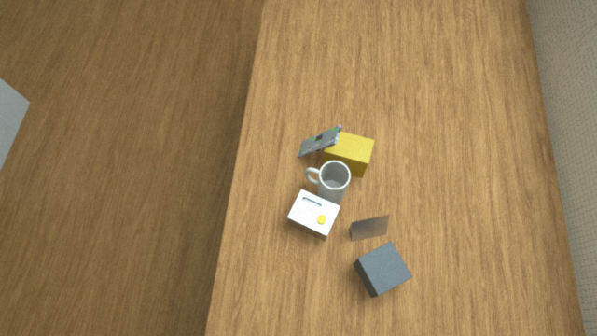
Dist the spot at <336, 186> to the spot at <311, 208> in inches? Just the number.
4
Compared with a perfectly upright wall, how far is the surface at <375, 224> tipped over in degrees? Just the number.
24
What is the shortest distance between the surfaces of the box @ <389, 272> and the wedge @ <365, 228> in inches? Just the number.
1
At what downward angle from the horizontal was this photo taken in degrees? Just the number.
68
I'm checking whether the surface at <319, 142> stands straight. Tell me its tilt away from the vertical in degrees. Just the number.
33
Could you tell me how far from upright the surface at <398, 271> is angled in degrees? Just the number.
90
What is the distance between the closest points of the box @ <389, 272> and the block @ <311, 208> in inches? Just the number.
3
